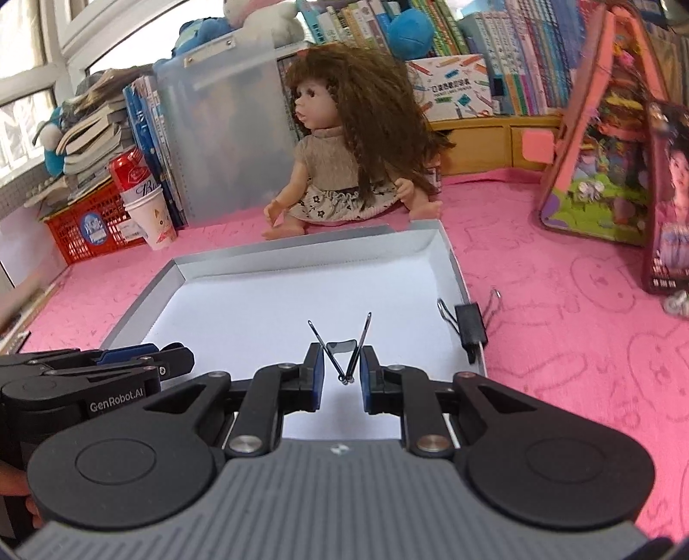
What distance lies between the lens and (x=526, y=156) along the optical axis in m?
0.296

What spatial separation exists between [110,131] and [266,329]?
19.67 inches

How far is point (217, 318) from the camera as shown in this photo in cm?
28.6

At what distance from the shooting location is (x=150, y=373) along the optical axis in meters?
0.136

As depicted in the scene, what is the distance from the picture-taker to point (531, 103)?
378 mm

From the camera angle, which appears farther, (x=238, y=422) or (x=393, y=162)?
(x=393, y=162)

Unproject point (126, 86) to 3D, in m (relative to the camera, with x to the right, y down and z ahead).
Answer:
(-0.384, -0.336, 0.408)

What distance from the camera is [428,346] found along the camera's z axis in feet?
0.683

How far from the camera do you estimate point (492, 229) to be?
1.044 feet

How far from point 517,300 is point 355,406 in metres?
0.151

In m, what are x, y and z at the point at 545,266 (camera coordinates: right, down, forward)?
(0.187, -0.006, 0.249)

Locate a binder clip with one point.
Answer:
(343, 356)

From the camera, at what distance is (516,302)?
0.225 m

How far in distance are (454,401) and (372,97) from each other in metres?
0.308

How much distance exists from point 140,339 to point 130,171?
297 mm

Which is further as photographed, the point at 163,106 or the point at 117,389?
the point at 163,106

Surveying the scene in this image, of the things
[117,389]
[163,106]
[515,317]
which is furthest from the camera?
[163,106]

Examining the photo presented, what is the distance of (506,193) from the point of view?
1.253ft
